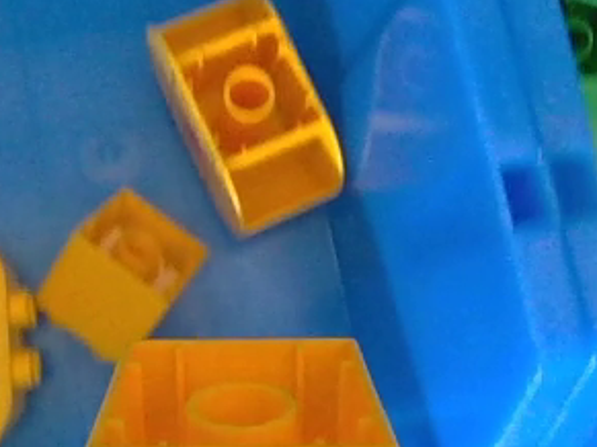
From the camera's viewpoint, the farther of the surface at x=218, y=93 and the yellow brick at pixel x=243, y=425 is the surface at x=218, y=93.
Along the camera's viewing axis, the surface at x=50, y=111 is 0.241 m out.
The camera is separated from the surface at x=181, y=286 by 0.222 m.
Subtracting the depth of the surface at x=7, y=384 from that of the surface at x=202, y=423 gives -0.113 m.
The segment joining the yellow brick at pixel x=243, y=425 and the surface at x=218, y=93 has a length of 0.134 m.
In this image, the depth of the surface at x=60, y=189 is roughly 0.238 m.
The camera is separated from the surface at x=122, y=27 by 0.249 m.
